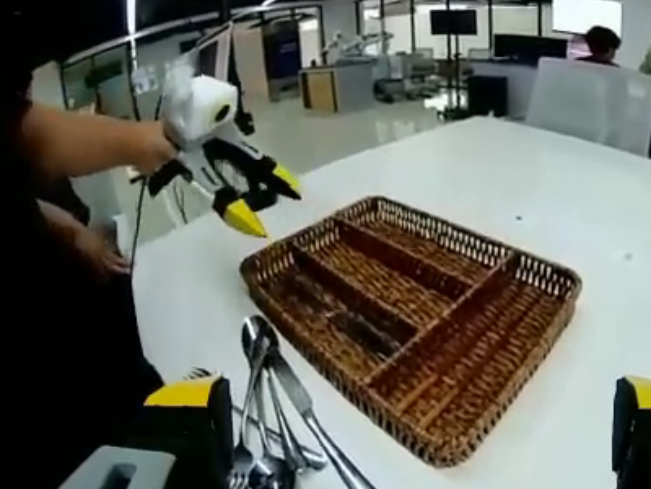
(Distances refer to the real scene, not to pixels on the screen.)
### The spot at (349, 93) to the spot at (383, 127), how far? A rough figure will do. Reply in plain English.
Just about 130 centimetres.

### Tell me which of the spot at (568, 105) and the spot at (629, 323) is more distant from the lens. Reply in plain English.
That would be the spot at (568, 105).

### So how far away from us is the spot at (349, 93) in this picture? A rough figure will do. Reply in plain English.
It's 499 centimetres away.

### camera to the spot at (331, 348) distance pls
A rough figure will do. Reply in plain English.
I'd say 36 centimetres.

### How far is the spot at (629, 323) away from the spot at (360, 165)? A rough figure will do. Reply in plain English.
About 68 centimetres, straight-line.

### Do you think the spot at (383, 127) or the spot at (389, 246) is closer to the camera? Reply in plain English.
It's the spot at (389, 246).

